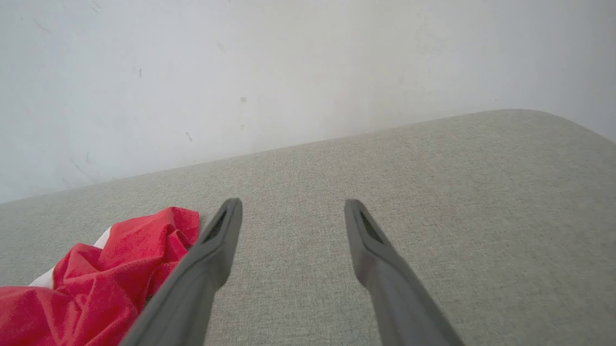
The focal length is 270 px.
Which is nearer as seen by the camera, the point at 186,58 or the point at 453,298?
the point at 453,298

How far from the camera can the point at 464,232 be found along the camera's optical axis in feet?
0.668

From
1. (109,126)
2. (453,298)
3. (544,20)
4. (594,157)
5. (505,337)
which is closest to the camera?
(505,337)

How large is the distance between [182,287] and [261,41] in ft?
1.337

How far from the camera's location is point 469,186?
0.247 m

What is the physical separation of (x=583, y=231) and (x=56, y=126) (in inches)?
28.99

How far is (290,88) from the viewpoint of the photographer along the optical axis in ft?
1.473

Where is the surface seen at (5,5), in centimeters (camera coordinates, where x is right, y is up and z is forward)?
(-45.2, 25.3, 35.1)

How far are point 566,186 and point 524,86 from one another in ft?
1.031

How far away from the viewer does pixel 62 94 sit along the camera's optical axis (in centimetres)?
43.6

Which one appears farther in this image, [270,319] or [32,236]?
[32,236]

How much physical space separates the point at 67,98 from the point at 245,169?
0.381 metres

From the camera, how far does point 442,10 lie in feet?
1.277

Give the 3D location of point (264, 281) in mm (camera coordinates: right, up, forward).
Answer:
(-31, -78, 192)

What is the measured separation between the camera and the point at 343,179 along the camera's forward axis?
0.925 ft

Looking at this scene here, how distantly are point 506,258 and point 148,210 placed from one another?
329mm

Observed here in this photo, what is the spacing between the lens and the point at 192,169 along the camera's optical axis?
1.209 feet

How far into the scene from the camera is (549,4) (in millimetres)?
388

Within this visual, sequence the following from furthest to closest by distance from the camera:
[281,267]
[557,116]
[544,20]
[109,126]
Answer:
[109,126] > [544,20] > [557,116] > [281,267]

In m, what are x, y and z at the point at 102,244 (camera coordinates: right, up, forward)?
(-0.173, -0.061, 0.216)

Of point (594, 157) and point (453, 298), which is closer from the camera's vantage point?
point (453, 298)

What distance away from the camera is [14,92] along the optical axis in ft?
1.404

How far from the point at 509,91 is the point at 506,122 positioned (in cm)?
17.3
